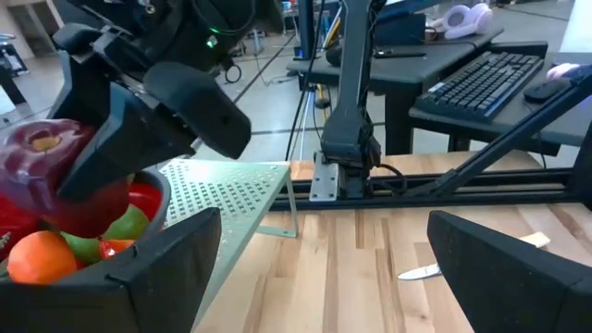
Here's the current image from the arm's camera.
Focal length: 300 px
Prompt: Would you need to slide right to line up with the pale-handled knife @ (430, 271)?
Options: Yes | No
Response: Yes

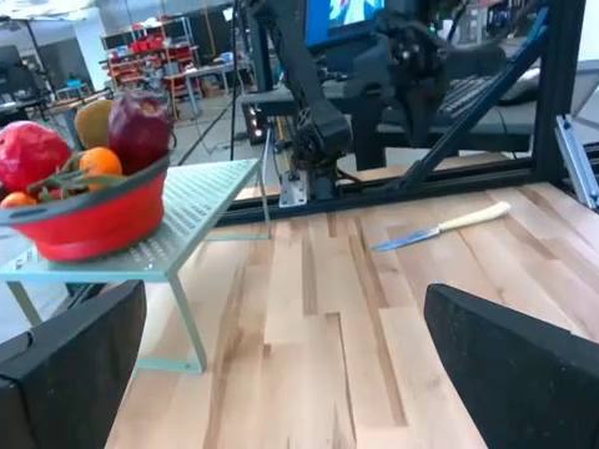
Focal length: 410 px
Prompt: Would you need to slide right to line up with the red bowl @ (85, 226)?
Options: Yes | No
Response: No

